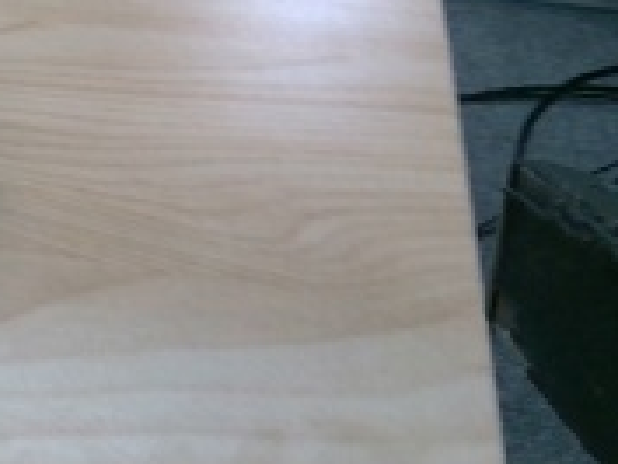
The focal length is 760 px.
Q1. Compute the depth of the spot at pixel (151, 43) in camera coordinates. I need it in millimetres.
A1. The depth is 261 mm.

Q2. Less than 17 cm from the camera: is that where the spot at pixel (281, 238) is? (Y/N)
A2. N.

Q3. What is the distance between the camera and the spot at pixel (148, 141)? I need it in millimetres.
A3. I'd say 236 mm.

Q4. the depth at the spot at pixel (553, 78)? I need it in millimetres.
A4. Approximately 1288 mm.

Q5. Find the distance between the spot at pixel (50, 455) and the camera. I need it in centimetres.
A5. 17.9 cm, roughly.

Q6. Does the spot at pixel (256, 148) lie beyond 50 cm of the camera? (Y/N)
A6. N.

